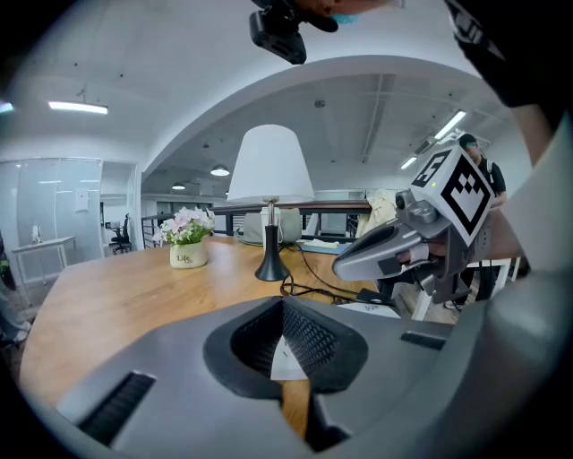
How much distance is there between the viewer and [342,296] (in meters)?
0.235

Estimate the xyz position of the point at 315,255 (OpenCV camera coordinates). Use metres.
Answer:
(0.121, 0.100, 0.526)

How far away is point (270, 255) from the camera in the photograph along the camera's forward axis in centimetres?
34.7

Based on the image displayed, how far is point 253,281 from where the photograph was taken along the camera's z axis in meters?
0.320

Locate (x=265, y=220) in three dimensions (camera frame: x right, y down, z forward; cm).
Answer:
(-8.3, -3.8, 56.1)

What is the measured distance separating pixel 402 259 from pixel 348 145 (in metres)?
4.557

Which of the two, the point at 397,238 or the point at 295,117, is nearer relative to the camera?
the point at 397,238

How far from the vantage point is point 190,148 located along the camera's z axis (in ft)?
10.667

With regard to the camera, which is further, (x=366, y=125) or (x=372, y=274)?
(x=366, y=125)

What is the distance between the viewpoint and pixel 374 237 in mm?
163

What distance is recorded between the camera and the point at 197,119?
1.218 m

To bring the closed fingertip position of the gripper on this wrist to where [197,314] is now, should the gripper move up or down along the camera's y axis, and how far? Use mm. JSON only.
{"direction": "down", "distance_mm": 90}

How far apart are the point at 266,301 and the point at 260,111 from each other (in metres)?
3.406

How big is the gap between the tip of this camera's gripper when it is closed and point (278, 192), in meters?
0.172

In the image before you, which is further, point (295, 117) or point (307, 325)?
point (295, 117)

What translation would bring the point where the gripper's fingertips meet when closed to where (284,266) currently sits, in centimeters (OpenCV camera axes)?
(-1.1, 4.8, 25.4)

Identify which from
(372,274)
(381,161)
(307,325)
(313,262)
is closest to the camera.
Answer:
(307,325)

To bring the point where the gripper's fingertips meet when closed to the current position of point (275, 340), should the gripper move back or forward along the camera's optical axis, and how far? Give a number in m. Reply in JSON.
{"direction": "back", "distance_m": 0.019}

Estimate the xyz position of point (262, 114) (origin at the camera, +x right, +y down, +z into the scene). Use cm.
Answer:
(-48.6, -250.3, 237.1)

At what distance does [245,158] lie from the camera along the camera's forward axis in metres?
0.253

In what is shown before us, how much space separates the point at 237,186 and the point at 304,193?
0.436 feet

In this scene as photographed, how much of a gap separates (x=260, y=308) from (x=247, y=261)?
0.395 m

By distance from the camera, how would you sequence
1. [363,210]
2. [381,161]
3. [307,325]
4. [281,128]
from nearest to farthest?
1. [307,325]
2. [281,128]
3. [363,210]
4. [381,161]

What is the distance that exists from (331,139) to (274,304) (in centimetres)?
423.4

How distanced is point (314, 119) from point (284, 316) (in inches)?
141.15

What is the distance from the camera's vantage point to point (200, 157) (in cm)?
386.8

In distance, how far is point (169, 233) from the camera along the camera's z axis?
1.011ft
